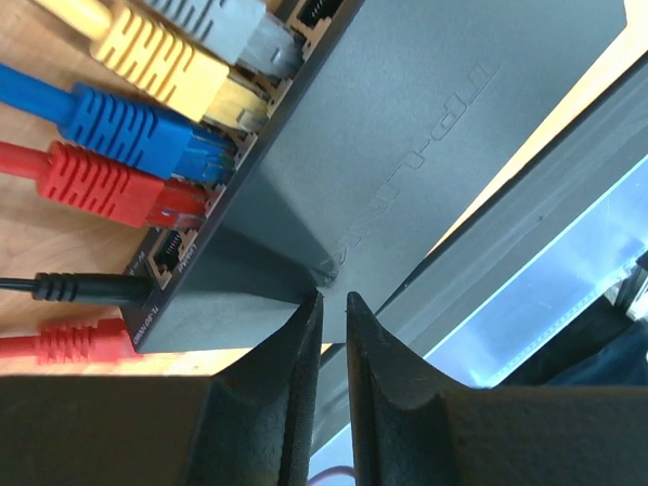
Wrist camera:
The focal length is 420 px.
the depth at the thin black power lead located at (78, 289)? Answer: around 0.104 m
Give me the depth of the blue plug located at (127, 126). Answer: around 0.084 m
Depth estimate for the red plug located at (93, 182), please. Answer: around 0.089 m
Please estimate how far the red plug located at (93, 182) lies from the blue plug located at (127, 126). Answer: around 0.015 m
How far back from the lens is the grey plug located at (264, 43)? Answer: around 0.086 m
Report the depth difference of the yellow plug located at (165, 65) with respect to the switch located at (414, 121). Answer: around -0.035 m
